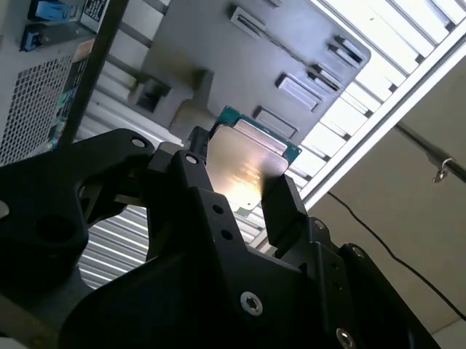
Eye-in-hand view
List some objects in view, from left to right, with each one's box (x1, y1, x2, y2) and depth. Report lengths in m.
1. black metal rod: [58, 0, 129, 147], 0.294 m
2. gray plastic tray: [143, 0, 370, 143], 0.332 m
3. black metal rod: [395, 123, 466, 183], 0.530 m

